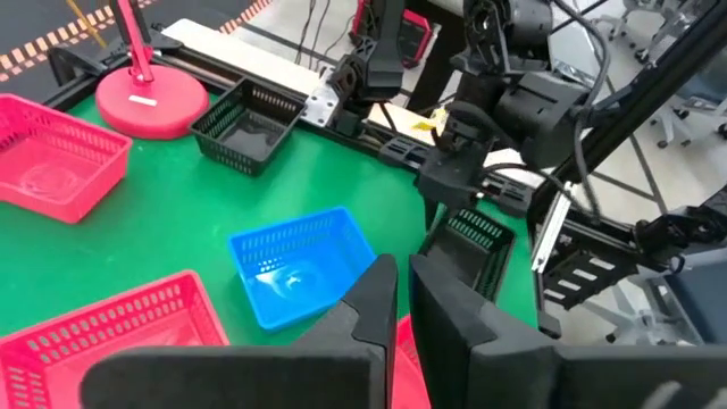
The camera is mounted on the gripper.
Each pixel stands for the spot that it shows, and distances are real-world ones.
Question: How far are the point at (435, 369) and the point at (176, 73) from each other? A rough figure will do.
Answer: It comes to 64 cm.

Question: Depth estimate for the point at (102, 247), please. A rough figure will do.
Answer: The point at (102, 247) sits about 41 cm away.

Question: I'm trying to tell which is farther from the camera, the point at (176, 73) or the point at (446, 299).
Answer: That's the point at (176, 73).

